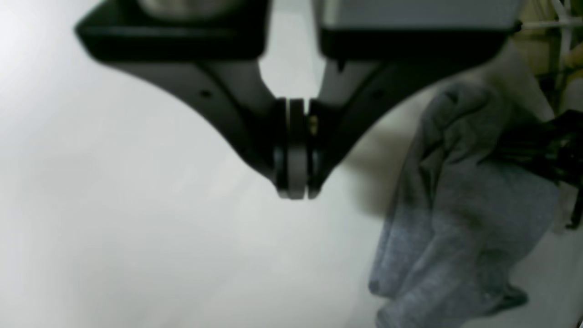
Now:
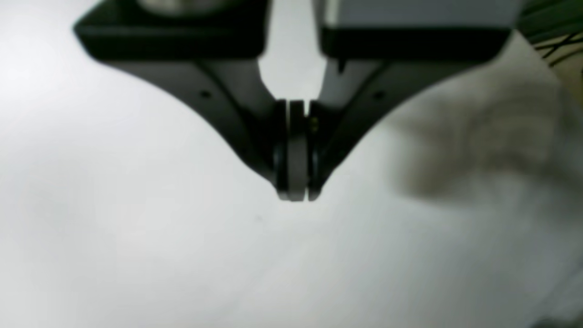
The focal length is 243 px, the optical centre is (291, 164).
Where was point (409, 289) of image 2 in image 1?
[366, 209]
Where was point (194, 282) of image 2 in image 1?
[127, 196]
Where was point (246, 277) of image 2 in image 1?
[197, 192]
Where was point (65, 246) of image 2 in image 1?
out of view
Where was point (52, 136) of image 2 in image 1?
out of view
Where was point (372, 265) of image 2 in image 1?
[334, 184]
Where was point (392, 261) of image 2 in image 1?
[353, 180]
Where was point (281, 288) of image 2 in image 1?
[238, 205]
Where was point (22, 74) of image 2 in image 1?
out of view
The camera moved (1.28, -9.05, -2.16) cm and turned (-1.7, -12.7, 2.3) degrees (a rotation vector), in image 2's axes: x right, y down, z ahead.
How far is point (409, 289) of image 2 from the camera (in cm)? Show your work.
Match in image 1: (366, 209)
Lens distortion: small
Without the rotation = (366, 209) rotated by (1.7, 12.7, -2.3) degrees = (432, 201)
Disparity in y = 201 - 289 = -88 px
Pixels from centre = 201 - 164 = 37 px
Depth = (focal length * move down - pixels from centre * move ahead) / disparity = (243 * (-9.05) - 37 * (-2.16)) / (-88) = (-2199.15 - (-79.92)) / (-88) = -2119.23 / (-88) = 24.1 cm
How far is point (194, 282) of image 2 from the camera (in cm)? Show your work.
Match in image 1: (127, 196)
Lens distortion: small
Without the rotation = (127, 196) rotated by (1.7, 12.7, -2.3) degrees = (198, 190)
Disparity in y = 190 - 282 = -92 px
Pixels from centre = 190 - 164 = 26 px
Depth = (focal length * move down - pixels from centre * move ahead) / disparity = (243 * (-9.05) - 26 * (-2.16)) / (-92) = (-2199.15 - (-56.16)) / (-92) = -2142.99 / (-92) = 23.3 cm
